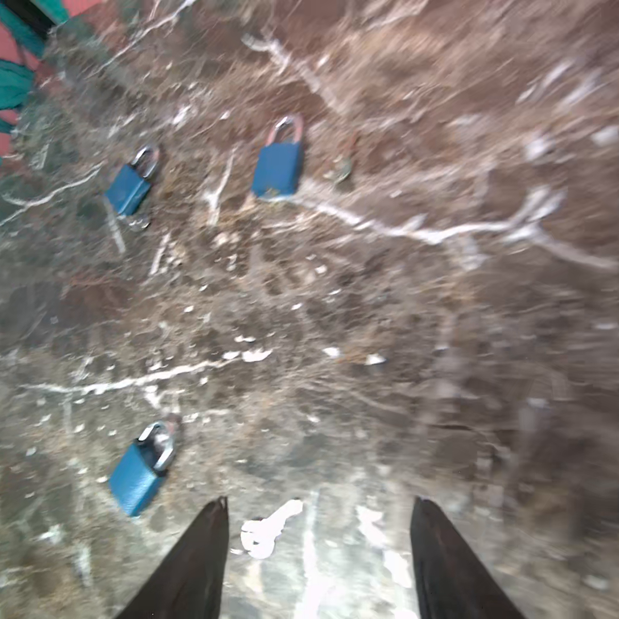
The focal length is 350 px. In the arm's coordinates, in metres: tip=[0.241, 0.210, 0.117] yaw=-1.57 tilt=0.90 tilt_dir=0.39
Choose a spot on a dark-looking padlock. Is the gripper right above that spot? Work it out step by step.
Dark-looking padlock: at (280, 158)
Spot straight below the gripper: (398, 487)
Gap right in the picture ≈ -0.065 m
Gap up in the picture ≈ 0.213 m
Picture right, in the arm's axes = (cos(yaw), sin(yaw)) = (cos(-1.57), sin(-1.57)) = (0.001, -1.000)
Picture up, in the arm's axes = (-sin(yaw), cos(yaw)) = (1.000, 0.001)
Move = gap right * picture right + gap up * picture up = -0.065 * (0.001, -1.000) + 0.213 * (1.000, 0.001) = (0.213, 0.065) m
Target = tip + move = (0.241, 0.210) + (0.213, 0.065) = (0.454, 0.275) m
Distance to move = sqrt(0.213^2 + 0.065^2) = 0.223 m
Lined up (within 0.02 m)? 0.223 >= 0.02, so no
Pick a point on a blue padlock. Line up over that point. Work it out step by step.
Blue padlock: at (140, 473)
Spot straight below the gripper: (398, 487)
Gap right in the picture ≈ -0.179 m
Gap up in the picture ≈ 0.004 m
Picture right, in the arm's axes = (cos(yaw), sin(yaw)) = (cos(-1.57), sin(-1.57)) = (0.001, -1.000)
Picture up, in the arm's axes = (-sin(yaw), cos(yaw)) = (1.000, 0.001)
Move = gap right * picture right + gap up * picture up = -0.179 * (0.001, -1.000) + 0.004 * (1.000, 0.001) = (0.004, 0.179) m
Target = tip + move = (0.241, 0.210) + (0.004, 0.179) = (0.245, 0.389) m
Distance to move = sqrt(0.004^2 + 0.179^2) = 0.179 m
Lined up already (within 0.02 m)? 0.179 >= 0.02, so no
